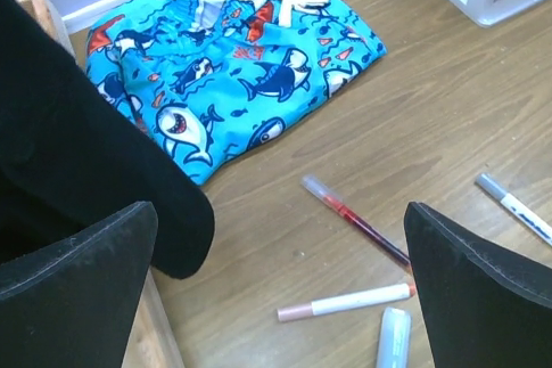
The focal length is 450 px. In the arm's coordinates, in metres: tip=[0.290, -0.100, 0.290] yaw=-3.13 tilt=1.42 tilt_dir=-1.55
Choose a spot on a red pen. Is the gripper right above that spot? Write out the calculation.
Red pen: pixel (311, 182)
Spot straight below the gripper: (309, 343)
Gap right in the picture ≈ 0.004 m
Gap up in the picture ≈ 0.149 m
Picture right, in the arm's axes = (cos(yaw), sin(yaw)) = (cos(-3.13), sin(-3.13)) = (-1.000, -0.012)
Picture up, in the arm's axes = (-sin(yaw), cos(yaw)) = (0.012, -1.000)
Move = gap right * picture right + gap up * picture up = 0.004 * (-1.000, -0.012) + 0.149 * (0.012, -1.000) = (-0.002, -0.149) m
Goal = tip + move = (0.290, -0.100) + (-0.002, -0.149) = (0.288, -0.249) m
Distance to move = sqrt((-0.002)^2 + (-0.149)^2) = 0.149 m
Lined up (within 0.02 m)? 0.149 >= 0.02, so no
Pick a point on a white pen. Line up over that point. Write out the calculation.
White pen: pixel (538, 226)
Spot straight below the gripper: (309, 343)
Gap right in the picture ≈ 0.215 m
Gap up in the picture ≈ 0.099 m
Picture right, in the arm's axes = (cos(yaw), sin(yaw)) = (cos(-3.13), sin(-3.13)) = (-1.000, -0.012)
Picture up, in the arm's axes = (-sin(yaw), cos(yaw)) = (0.012, -1.000)
Move = gap right * picture right + gap up * picture up = 0.215 * (-1.000, -0.012) + 0.099 * (0.012, -1.000) = (-0.214, -0.102) m
Goal = tip + move = (0.290, -0.100) + (-0.214, -0.102) = (0.076, -0.202) m
Distance to move = sqrt((-0.214)^2 + (-0.102)^2) = 0.237 m
Already lined up (within 0.02 m)? 0.237 >= 0.02, so no
